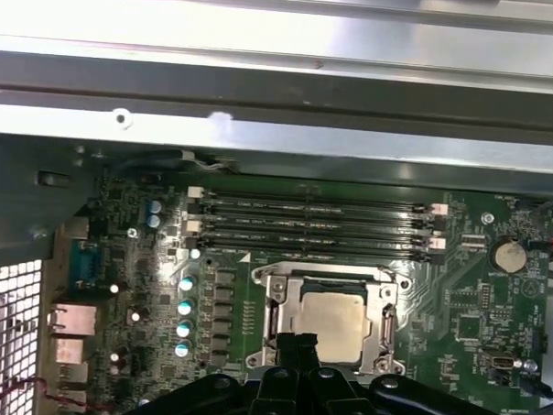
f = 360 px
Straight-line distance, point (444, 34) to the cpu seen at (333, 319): 8.6 inches.
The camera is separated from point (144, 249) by 9.1 inches.
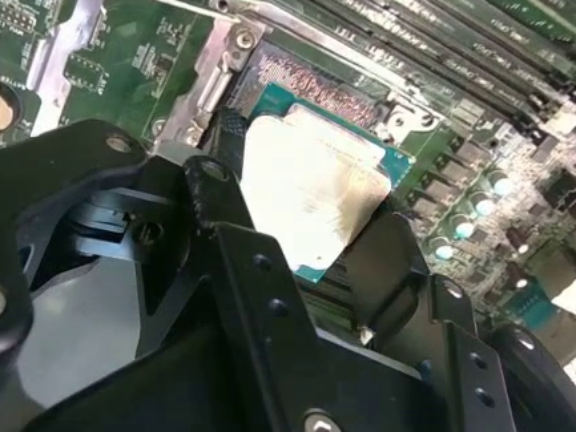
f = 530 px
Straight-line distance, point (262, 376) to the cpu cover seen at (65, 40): 5.1 inches.
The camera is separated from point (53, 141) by 3.6 inches.
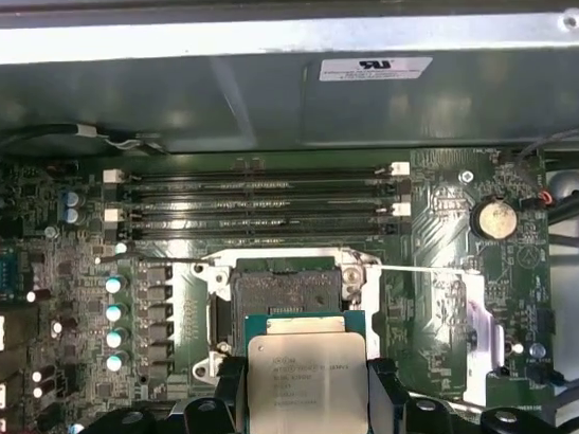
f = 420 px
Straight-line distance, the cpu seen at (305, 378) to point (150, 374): 4.4 inches.
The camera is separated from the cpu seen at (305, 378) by 6.0 inches.
